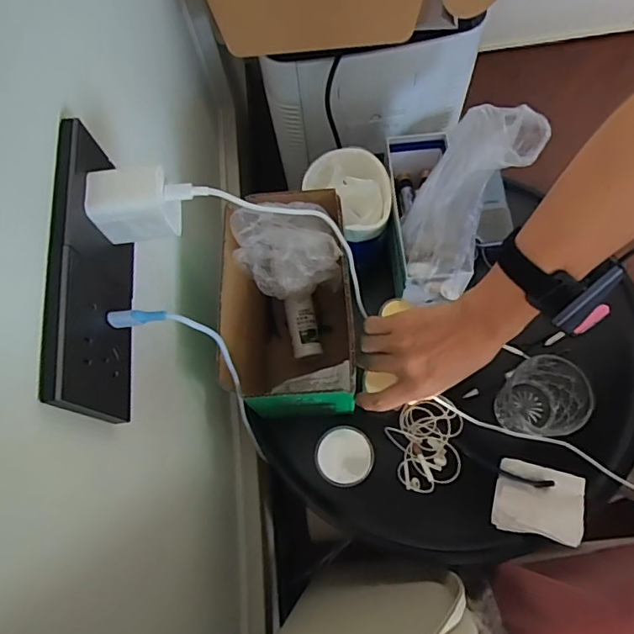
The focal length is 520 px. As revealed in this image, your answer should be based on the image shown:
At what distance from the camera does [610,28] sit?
1394 mm

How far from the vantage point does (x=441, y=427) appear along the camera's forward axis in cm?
60.6

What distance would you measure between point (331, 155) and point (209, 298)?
0.746ft

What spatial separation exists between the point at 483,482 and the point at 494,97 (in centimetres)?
112.0

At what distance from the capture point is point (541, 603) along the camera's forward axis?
19.10 inches

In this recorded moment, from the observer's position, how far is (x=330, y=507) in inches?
23.17

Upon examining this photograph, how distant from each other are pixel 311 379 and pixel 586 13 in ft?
4.363

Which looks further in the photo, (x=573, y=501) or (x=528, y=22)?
(x=528, y=22)

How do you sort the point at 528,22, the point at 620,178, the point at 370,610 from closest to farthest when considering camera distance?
the point at 620,178, the point at 370,610, the point at 528,22

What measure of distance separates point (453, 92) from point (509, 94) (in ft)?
2.475

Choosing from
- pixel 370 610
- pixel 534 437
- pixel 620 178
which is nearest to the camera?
pixel 620 178

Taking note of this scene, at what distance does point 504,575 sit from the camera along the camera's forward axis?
21.68 inches

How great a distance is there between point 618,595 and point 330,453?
0.982 ft

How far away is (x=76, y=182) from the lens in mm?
316

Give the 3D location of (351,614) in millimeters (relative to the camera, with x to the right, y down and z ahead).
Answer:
(32, 276, 486)

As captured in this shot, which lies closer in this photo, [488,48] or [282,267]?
[282,267]

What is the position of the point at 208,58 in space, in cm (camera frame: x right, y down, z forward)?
(-15.9, -38.0, 76.9)

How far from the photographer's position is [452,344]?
46.2 cm

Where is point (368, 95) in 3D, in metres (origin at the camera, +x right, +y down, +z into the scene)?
(0.070, -0.298, 0.703)

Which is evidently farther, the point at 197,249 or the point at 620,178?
the point at 197,249

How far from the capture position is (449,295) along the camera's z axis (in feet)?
1.841

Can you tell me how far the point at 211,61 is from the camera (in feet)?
2.545

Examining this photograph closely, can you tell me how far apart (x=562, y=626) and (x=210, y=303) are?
0.480 meters
